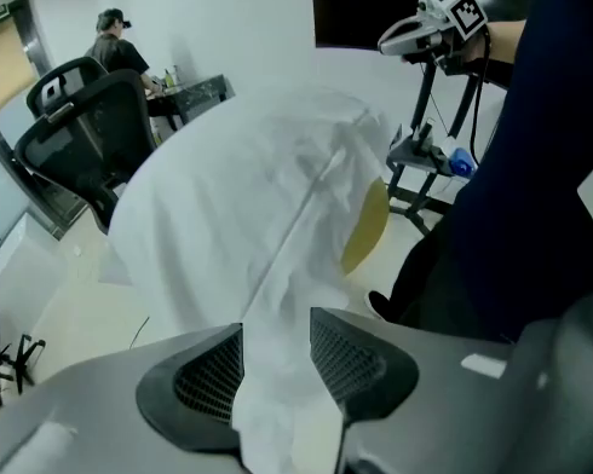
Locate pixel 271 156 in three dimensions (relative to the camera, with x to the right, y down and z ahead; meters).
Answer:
(-0.024, -0.083, 0.176)

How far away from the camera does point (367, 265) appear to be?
1.09 m

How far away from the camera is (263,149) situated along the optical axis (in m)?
0.18

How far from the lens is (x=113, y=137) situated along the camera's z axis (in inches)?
15.71

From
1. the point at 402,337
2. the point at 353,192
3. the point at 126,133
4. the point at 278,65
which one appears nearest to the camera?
the point at 402,337

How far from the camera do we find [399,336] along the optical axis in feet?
0.26

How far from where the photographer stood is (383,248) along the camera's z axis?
3.750 feet

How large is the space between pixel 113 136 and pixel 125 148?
74 millimetres

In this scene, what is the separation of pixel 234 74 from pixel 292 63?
1.585 feet

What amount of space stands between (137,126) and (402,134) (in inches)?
33.09

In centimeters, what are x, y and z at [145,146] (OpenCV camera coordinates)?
(-58.6, -35.3, 52.2)

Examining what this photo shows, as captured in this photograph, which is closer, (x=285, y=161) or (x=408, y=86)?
(x=285, y=161)

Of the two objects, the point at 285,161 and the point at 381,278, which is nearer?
the point at 285,161

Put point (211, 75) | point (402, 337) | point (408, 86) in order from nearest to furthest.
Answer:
1. point (402, 337)
2. point (408, 86)
3. point (211, 75)

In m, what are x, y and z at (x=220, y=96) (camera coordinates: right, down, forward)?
(-0.589, -1.149, 1.154)

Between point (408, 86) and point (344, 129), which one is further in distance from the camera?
point (408, 86)

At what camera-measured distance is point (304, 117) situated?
0.21 m

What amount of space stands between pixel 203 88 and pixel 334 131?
1.36 metres

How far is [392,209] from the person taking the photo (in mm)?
1212

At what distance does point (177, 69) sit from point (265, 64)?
0.91m

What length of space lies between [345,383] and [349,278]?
1013 mm

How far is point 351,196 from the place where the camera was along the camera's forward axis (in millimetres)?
207

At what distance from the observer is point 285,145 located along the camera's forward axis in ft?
0.60
